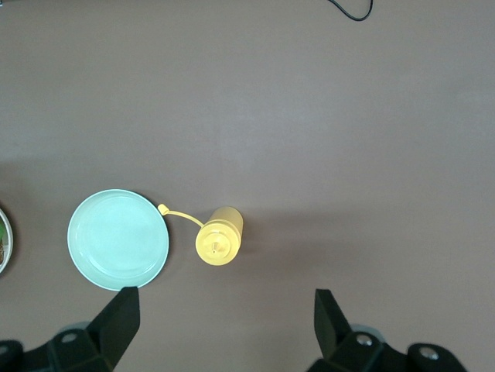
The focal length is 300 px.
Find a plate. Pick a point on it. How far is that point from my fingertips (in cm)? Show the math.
Where the fingertips would meet: pixel (229, 296), depth ≈ 16.4 cm
Plate: pixel (117, 234), depth ≈ 58.8 cm
Forward = object depth - fingertip depth = 58.8 - 16.4 = 42.4 cm
Right of the fingertips ≈ -24.9 cm
Down from the fingertips ≈ 3.3 cm
Distance = √(forward² + right² + down²) = √(42.4² + (-24.9)² + 3.3²) = 49.3 cm
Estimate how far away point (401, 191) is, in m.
0.567
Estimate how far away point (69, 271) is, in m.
0.606
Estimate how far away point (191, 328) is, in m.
0.605
